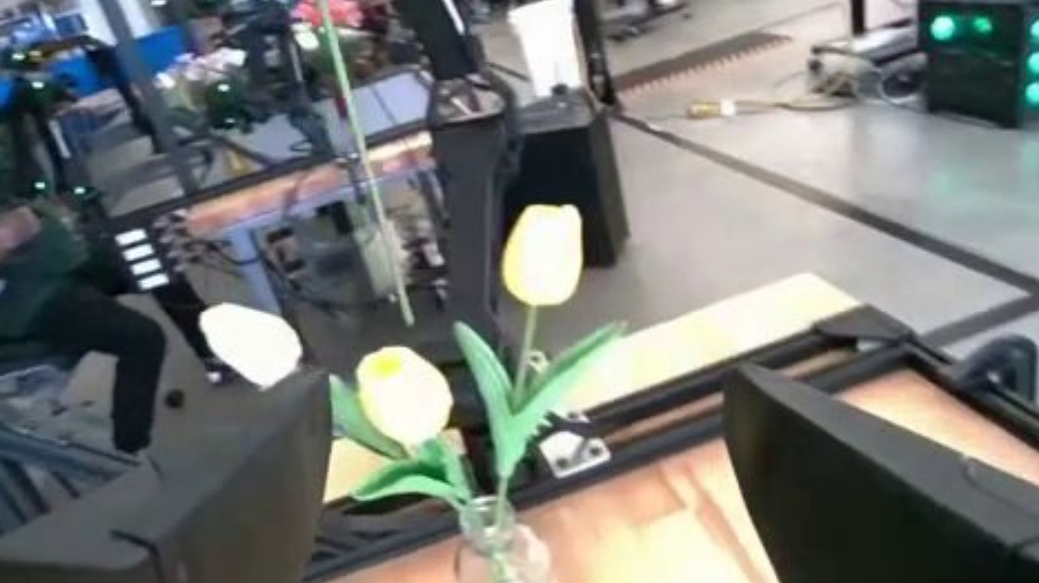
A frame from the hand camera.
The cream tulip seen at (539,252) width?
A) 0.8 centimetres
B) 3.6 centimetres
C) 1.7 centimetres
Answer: B)
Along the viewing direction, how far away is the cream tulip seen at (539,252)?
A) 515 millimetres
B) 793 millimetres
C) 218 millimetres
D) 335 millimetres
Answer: D)
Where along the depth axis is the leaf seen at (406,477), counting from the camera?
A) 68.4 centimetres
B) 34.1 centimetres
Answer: B)
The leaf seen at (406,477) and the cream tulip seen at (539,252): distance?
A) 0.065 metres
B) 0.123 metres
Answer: B)
